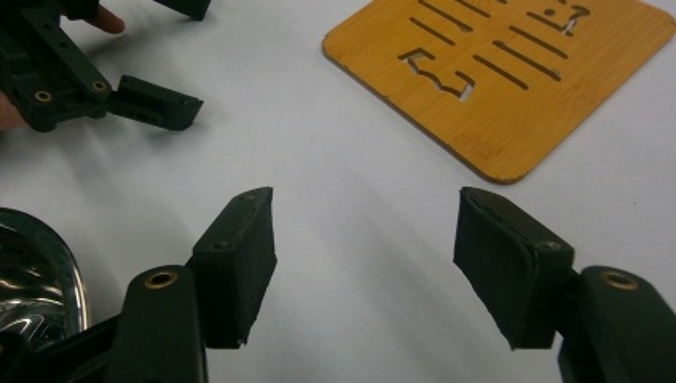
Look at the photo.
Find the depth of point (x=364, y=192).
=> 0.165 meters.
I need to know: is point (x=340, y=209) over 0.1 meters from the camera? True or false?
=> True.
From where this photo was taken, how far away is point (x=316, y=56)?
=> 0.209 meters.
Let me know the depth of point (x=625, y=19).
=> 0.185 meters.
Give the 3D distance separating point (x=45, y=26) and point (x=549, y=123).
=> 0.237 meters.
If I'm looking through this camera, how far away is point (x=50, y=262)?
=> 0.130 meters.
